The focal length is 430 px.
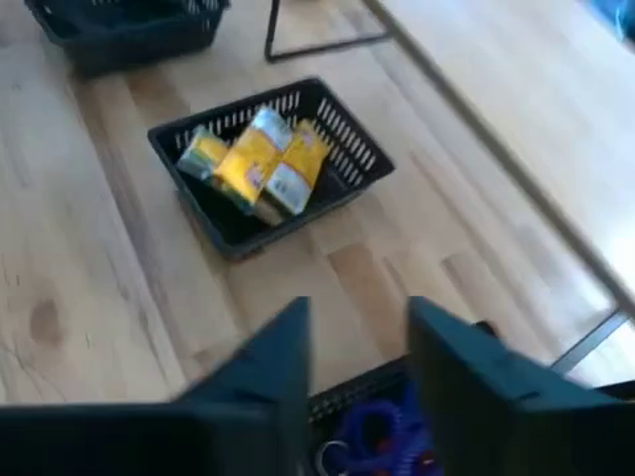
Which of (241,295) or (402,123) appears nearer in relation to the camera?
(241,295)

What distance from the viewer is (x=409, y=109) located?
46.3cm

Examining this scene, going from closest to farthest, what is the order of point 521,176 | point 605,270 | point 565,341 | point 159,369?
point 605,270
point 521,176
point 159,369
point 565,341

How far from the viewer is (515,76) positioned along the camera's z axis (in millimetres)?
281

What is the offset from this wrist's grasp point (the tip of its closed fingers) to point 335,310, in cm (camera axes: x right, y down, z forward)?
(0.1, 3.7, 22.2)

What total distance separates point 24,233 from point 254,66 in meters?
0.260

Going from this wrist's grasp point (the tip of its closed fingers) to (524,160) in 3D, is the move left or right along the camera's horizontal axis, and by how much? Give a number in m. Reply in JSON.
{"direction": "right", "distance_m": 0.106}

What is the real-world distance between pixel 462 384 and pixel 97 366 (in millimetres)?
265

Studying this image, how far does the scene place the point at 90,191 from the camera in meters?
0.330

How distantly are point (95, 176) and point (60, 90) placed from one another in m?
0.095

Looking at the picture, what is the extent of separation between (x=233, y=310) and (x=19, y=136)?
21.9 centimetres

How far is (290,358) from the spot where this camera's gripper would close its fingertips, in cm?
4.0

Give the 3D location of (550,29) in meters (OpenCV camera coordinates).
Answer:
(0.178, -0.159, 0.321)

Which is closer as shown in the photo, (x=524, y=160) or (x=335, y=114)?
(x=524, y=160)

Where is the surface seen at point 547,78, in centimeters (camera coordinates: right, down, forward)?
(15.7, -10.9, 28.8)

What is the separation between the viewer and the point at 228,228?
0.336 metres

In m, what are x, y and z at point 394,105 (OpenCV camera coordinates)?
(0.084, -0.143, 0.461)

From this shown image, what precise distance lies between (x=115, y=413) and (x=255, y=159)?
11.17 inches

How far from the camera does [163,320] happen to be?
11.70 inches

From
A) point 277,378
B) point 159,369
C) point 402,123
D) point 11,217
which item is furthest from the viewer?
point 402,123

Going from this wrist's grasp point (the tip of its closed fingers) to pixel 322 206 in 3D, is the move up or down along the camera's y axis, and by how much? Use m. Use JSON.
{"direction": "up", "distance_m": 0.042}

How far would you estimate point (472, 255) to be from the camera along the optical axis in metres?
0.387

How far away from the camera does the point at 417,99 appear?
1.557 ft

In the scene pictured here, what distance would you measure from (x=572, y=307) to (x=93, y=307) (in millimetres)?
395

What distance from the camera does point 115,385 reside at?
271 millimetres

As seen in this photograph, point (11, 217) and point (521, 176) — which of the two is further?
point (11, 217)

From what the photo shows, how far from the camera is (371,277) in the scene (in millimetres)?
353
